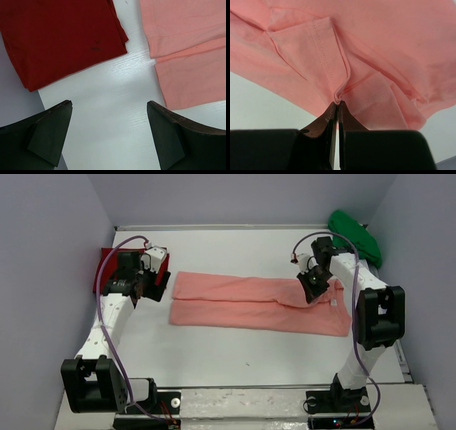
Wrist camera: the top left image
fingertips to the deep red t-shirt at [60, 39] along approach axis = 18 cm
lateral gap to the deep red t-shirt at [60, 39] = left 11 cm
